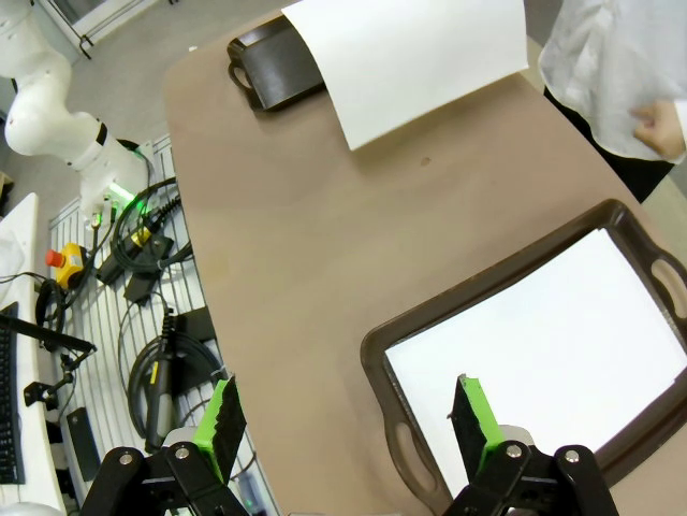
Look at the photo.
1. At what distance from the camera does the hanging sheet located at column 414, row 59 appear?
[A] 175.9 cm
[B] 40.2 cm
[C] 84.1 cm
B
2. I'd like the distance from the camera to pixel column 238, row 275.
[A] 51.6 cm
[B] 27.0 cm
A
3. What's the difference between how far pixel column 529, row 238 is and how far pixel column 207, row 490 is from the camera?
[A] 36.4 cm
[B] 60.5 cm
A
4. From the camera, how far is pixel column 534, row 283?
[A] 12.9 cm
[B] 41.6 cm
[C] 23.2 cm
B
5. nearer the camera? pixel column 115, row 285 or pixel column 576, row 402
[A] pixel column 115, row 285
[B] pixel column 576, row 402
B
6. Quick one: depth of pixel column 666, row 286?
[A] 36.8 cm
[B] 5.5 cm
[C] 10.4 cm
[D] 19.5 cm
A
